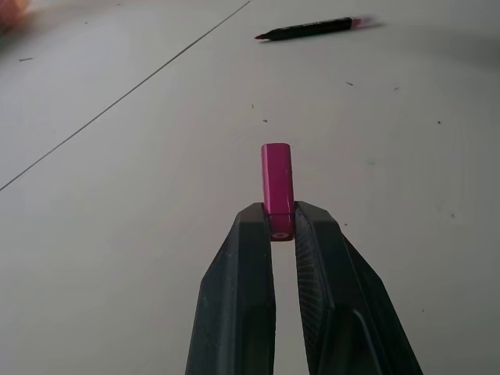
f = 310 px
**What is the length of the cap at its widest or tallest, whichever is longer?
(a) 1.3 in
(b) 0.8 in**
a

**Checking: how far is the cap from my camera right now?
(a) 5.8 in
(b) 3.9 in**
b

